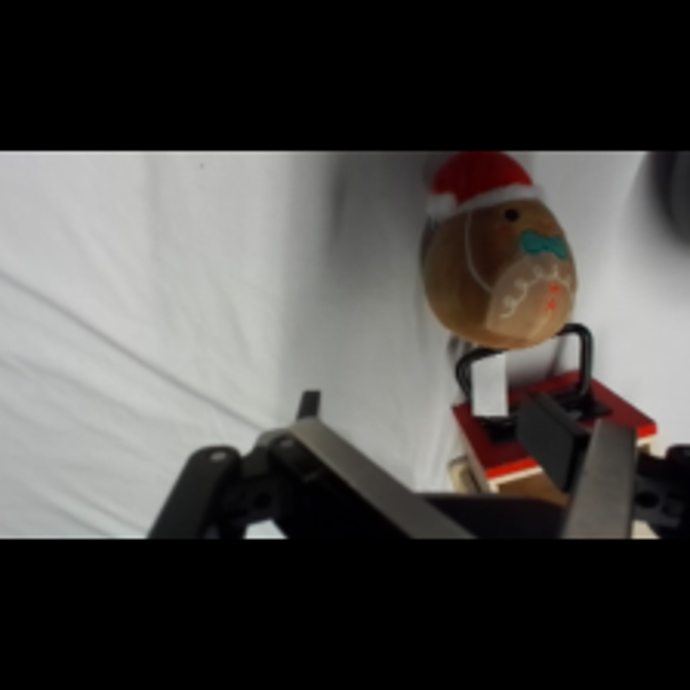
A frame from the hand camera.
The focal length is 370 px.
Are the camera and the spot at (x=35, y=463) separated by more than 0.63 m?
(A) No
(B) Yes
(A) No

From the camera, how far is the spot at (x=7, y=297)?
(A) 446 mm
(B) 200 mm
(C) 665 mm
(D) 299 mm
(D) 299 mm

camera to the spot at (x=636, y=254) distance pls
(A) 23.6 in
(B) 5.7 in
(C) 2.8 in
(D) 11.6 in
(D) 11.6 in

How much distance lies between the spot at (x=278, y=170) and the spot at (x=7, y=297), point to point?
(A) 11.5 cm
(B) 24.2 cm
(B) 24.2 cm

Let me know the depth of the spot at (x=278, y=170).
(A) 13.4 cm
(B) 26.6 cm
(B) 26.6 cm

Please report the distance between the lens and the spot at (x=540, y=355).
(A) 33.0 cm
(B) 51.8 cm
(A) 33.0 cm

